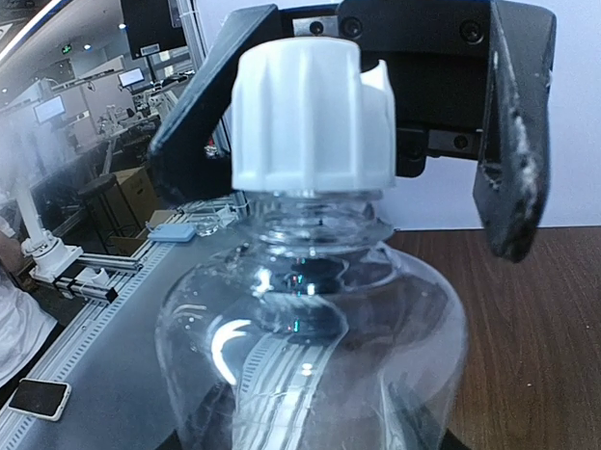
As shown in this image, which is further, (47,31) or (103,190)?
(47,31)

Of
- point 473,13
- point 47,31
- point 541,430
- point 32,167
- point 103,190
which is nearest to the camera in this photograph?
point 473,13

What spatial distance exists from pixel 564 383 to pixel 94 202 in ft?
8.794

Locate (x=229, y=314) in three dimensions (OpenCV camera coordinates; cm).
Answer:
(-1.5, 1.9, 6.8)

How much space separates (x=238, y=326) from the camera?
2.61 inches

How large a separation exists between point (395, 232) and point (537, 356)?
1.271ft

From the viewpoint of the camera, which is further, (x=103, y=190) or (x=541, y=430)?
(x=103, y=190)

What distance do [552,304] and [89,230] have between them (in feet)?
10.751

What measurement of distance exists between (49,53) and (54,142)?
165.6cm

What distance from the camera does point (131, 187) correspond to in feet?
8.075

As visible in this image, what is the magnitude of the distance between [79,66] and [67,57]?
0.940 feet

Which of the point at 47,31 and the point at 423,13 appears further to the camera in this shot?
the point at 47,31

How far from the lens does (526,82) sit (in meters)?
0.047

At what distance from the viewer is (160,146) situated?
0.058 meters

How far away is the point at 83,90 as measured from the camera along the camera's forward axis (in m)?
2.761

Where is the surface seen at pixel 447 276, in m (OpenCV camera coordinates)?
(0.255, 0.089, 0.527)

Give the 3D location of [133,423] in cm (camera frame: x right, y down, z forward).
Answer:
(-24.8, 29.4, 38.0)

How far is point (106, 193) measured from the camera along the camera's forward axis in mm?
2158

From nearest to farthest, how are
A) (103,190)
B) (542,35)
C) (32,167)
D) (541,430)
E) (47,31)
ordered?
(542,35), (541,430), (103,190), (32,167), (47,31)

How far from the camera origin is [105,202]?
2.164 m

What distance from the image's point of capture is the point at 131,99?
10.965ft

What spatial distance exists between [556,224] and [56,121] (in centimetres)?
367.0

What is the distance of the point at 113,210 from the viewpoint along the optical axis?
2249 mm
